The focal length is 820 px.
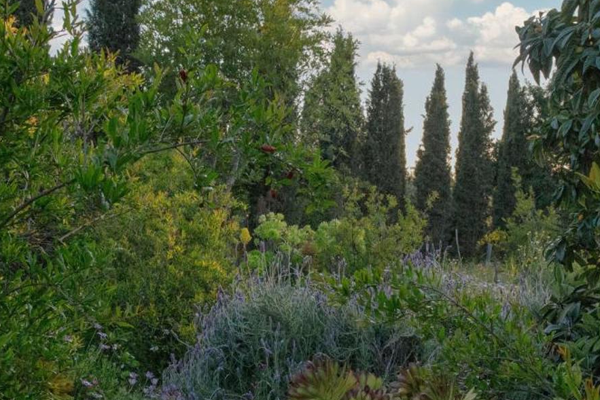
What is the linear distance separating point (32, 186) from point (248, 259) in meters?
5.72

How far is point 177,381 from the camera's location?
5247 mm

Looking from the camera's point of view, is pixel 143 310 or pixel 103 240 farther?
pixel 143 310

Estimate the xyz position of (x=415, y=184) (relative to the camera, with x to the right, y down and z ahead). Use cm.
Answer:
(419, -53, 2952)

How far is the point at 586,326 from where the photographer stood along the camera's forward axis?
344cm

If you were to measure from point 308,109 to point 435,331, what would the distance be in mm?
23243

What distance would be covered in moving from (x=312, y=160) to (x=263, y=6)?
72.8ft

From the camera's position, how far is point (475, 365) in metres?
2.64

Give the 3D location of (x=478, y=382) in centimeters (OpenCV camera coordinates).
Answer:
(59, 60, 262)

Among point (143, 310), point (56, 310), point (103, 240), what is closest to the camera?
point (56, 310)

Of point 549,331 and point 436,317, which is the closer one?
point 436,317

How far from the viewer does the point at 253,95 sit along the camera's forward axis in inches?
111

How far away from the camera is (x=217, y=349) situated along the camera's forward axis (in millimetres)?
5284

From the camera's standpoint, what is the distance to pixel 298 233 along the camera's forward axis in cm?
1252

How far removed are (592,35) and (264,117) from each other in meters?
1.80

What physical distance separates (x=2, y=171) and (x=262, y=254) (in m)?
5.61

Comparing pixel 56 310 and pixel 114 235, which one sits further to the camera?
pixel 114 235

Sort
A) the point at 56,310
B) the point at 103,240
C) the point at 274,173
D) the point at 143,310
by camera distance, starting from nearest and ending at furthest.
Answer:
1. the point at 56,310
2. the point at 274,173
3. the point at 103,240
4. the point at 143,310

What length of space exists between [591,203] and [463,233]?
21.3 m

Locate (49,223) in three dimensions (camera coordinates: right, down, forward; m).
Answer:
(-0.80, 0.08, 2.69)

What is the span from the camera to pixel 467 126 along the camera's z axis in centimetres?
2755

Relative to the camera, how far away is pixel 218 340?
18.0ft

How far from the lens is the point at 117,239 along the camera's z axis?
23.0ft
